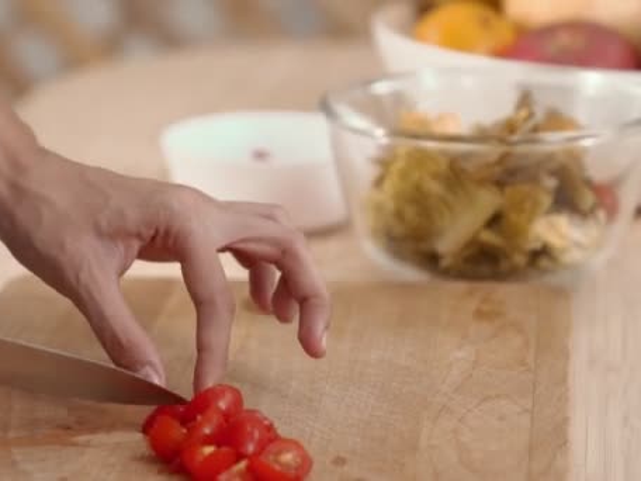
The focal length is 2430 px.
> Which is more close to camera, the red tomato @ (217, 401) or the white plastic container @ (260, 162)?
The red tomato, I think.
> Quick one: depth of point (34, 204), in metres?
It's 1.230 metres away.
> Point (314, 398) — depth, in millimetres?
The depth is 1227 millimetres.
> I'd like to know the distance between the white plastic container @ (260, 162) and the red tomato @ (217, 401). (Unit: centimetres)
Somewhere around 35.9 centimetres.
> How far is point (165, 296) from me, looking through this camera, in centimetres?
Looks like 137.4 centimetres.
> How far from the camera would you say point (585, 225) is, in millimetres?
It's about 1388 millimetres away.
